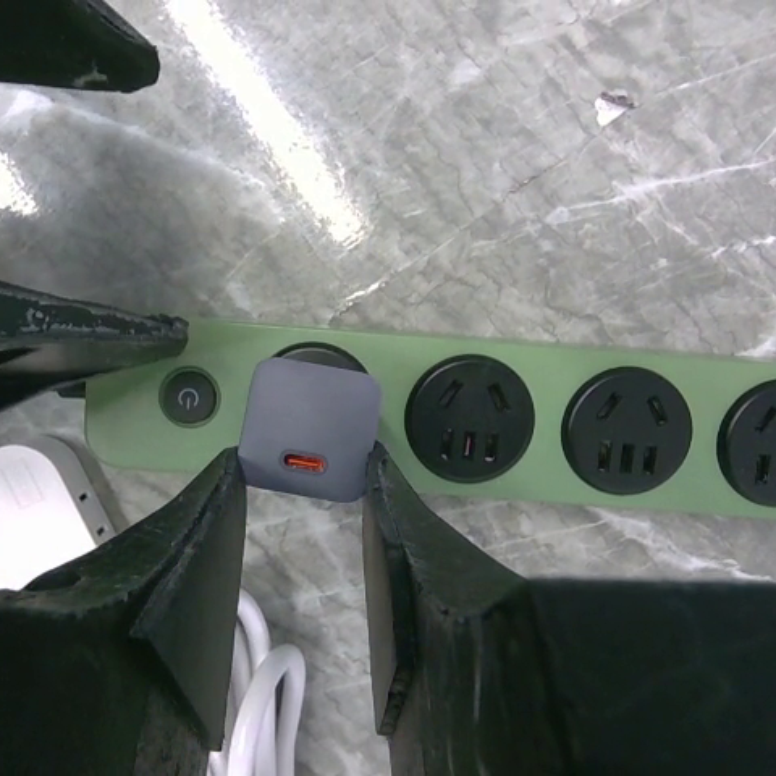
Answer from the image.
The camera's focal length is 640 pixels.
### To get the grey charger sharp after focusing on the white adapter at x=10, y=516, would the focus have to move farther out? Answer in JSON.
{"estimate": "no"}

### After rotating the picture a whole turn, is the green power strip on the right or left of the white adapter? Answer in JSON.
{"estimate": "right"}

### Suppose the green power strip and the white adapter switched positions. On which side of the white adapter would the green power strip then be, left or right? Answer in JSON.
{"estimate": "left"}

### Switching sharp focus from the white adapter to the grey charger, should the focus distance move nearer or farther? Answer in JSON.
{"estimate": "nearer"}

